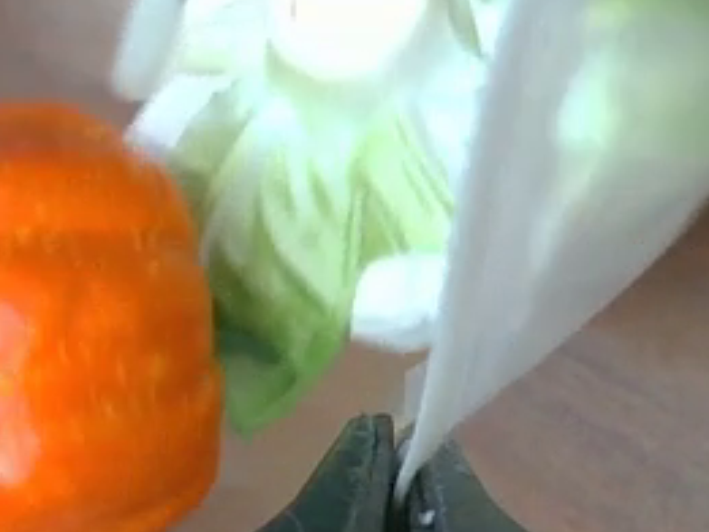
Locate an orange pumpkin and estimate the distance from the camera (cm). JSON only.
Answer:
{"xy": [33, 329], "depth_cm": 15.1}

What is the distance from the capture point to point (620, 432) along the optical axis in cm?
35.6

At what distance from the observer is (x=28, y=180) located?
0.161 m

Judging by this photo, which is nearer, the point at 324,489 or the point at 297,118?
the point at 324,489

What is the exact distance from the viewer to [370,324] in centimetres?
19.4

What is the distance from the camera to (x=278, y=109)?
19.7 centimetres

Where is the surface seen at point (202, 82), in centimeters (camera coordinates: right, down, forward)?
(-2.8, -3.4, 20.2)

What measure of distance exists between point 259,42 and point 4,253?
68mm

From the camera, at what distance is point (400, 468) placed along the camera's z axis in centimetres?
11.9

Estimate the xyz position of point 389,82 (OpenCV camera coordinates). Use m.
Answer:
(0.006, -0.032, 0.189)

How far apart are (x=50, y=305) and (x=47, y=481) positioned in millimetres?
25

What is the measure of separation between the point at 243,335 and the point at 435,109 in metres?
0.053

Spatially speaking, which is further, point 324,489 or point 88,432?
point 88,432

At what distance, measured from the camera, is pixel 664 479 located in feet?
1.145

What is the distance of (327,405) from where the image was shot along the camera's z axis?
0.407 meters

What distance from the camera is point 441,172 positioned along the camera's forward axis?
18.7cm
